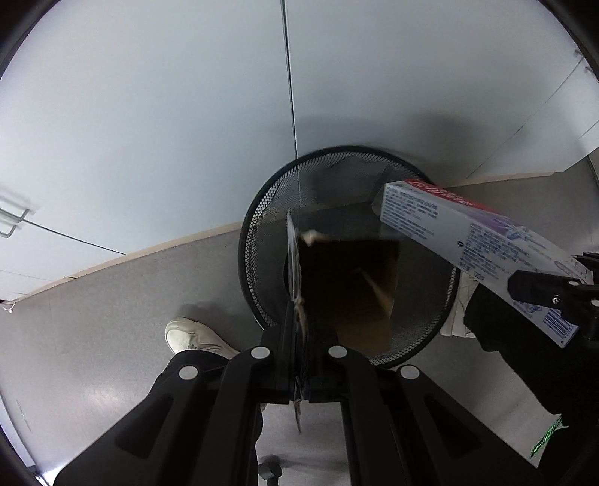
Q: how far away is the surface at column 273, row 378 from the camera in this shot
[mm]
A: Roughly 65mm from the viewpoint.
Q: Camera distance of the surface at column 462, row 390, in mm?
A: Looks like 391mm.
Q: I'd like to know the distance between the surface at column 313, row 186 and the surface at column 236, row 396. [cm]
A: Roughly 24.6cm in a straight line.
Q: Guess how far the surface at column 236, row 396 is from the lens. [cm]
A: Looks like 5.2cm.
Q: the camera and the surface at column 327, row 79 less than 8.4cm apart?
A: No
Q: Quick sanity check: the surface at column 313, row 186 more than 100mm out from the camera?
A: Yes
